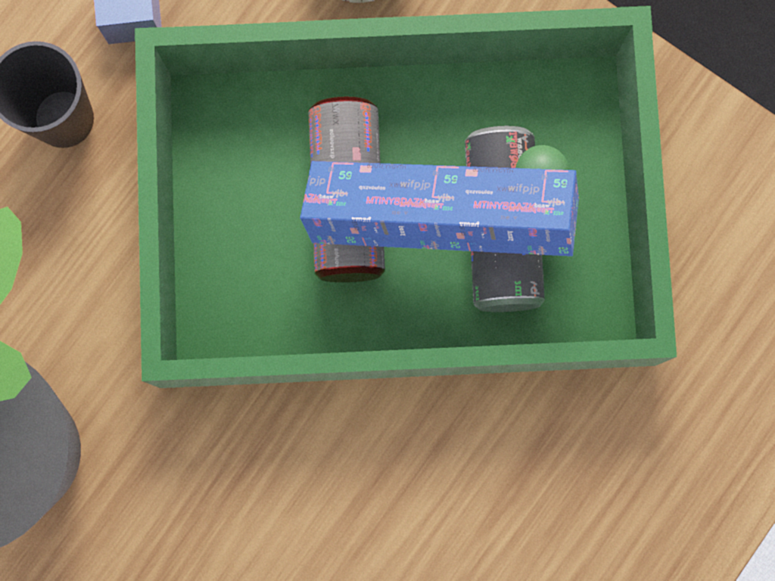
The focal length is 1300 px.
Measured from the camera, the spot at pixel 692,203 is 101.7cm away.
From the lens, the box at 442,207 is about 89.6cm away.
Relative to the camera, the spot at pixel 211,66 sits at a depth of 101.2cm.
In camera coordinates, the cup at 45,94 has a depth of 102.0cm.
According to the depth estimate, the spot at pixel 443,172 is 90.9cm from the camera.
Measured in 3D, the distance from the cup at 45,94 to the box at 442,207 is 34.4cm.
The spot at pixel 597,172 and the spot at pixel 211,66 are 31.1cm apart.
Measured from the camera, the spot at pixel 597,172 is 101.7cm away.
